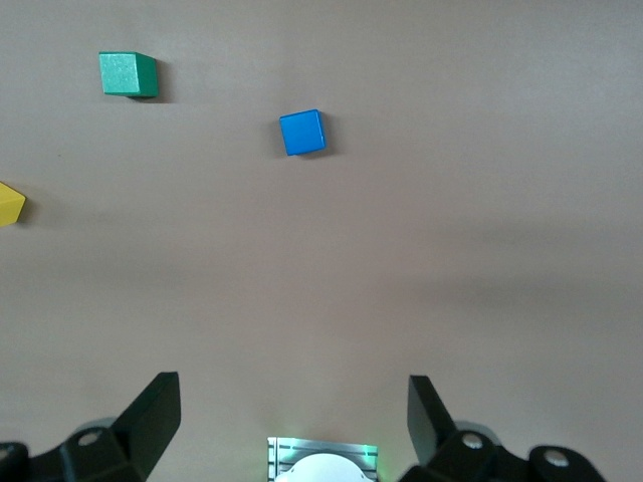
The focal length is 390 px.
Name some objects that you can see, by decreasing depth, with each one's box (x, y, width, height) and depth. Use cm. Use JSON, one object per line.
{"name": "yellow block", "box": [0, 183, 26, 44], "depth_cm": 56.3}
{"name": "blue cube", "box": [280, 109, 47, 47], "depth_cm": 49.2}
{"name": "green cube", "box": [98, 51, 61, 46], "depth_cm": 47.9}

